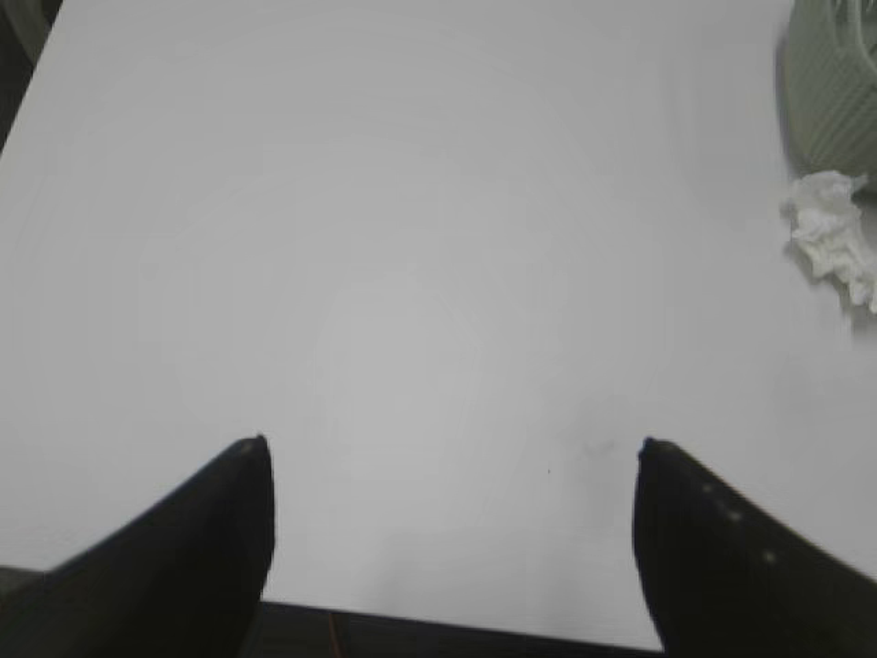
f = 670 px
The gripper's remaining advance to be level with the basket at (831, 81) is 27 cm.
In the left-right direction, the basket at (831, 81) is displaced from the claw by 20 cm right.
